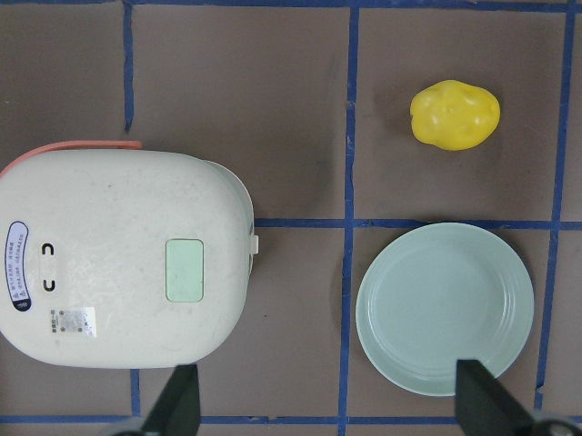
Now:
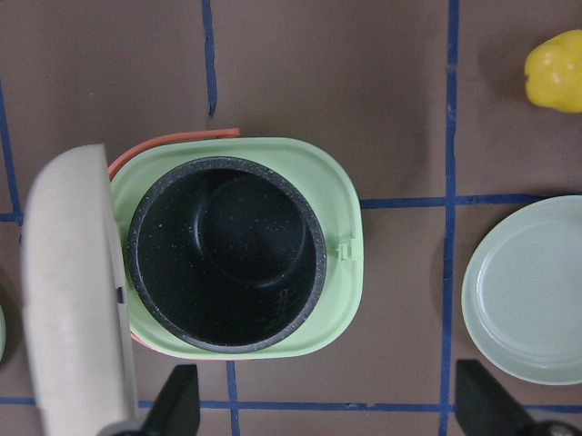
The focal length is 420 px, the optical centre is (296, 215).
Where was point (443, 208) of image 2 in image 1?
[342, 229]
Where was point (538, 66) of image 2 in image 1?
[420, 108]
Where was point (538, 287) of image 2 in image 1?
[424, 304]
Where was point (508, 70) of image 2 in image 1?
[399, 110]
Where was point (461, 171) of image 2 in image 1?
[358, 196]
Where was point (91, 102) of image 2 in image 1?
[4, 110]
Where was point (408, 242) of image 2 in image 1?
[311, 260]
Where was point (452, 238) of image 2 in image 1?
[350, 257]
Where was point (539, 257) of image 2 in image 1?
[425, 277]
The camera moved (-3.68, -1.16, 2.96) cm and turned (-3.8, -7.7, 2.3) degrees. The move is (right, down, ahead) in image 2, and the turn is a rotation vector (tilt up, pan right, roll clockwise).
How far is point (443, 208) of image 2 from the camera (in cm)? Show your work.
In image 1: (342, 229)
Lens distortion: small
Without the rotation = (342, 229) rotated by (3.8, 7.7, -2.3) degrees = (400, 198)
Parallax in x = 400 - 443 = -43 px
Pixels from centre = 400 - 296 = 104 px
Depth = (focal length * move right - pixels from centre * move ahead) / parallax = (420 * (-3.68) - 104 * 2.96) / (-43) = (-1545.6 - 307.84) / (-43) = -1853.44 / (-43) = 43.1 cm
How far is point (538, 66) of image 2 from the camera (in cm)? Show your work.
In image 1: (420, 108)
Lens distortion: small
Without the rotation = (420, 108) rotated by (3.8, 7.7, -2.3) degrees = (482, 65)
Parallax in x = 482 - 538 = -56 px
Pixels from centre = 482 - 296 = 186 px
Depth = (focal length * move right - pixels from centre * move ahead) / parallax = (420 * (-3.68) - 186 * 2.96) / (-56) = (-1545.6 - 550.56) / (-56) = -2096.16 / (-56) = 37.4 cm
